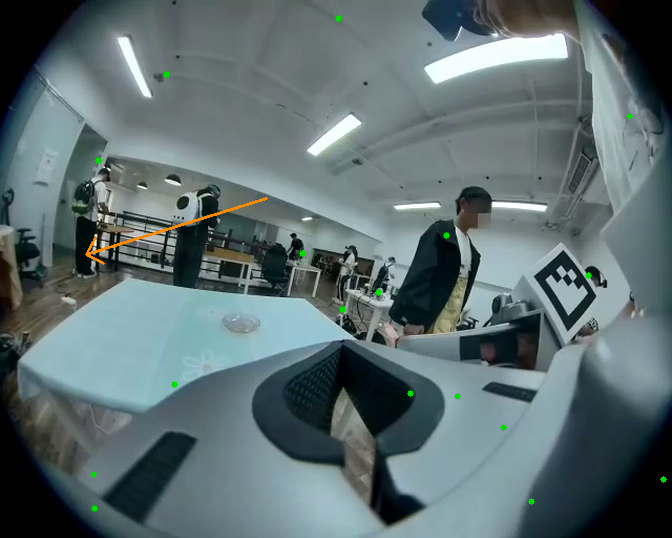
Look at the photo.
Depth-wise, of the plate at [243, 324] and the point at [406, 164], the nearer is the plate at [243, 324].
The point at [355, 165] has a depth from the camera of 3.3 meters.
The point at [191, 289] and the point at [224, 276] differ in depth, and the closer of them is the point at [191, 289].
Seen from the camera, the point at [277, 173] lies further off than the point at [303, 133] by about 0.4 meters.
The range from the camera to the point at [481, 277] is 2.9 meters.
